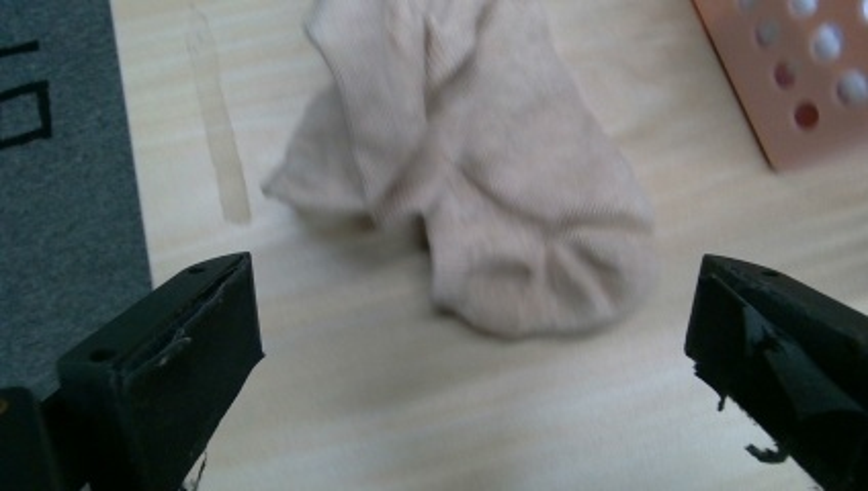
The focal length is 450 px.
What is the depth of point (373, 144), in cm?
13.6
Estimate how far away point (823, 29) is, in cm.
12.4
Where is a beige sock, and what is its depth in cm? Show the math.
Pixel: (482, 195)
Edge pixels: (277, 168), (629, 168)
Size in the image = 629 - 277 = 352 px
Real size: about 12.4 cm
Distance from the camera = focal length * real size / size in the image = 450 * 12.4 / 352 = 15.9 cm
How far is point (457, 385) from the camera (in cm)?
14.4
